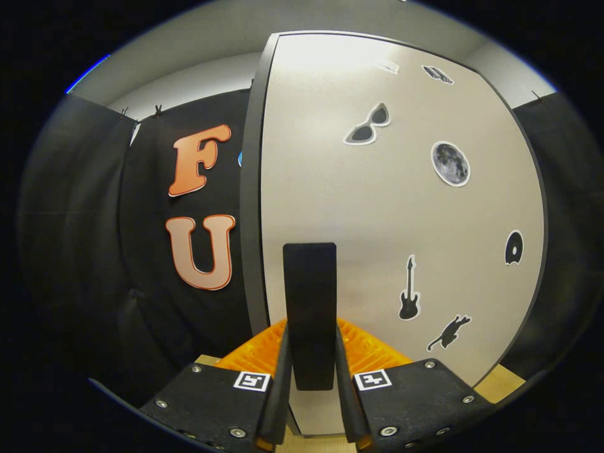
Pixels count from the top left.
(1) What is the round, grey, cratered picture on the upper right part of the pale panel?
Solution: It is a sticker of the moon.
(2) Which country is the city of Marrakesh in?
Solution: Marrakesh is in Morocco.
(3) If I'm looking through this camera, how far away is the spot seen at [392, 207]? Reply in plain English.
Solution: By my estimate, the spot seen at [392, 207] is 0.143 meters from the camera.
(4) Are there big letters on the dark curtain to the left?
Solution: Yes, there are.
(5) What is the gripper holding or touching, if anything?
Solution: It appears to be gripping an upright black handle on the pale panel.
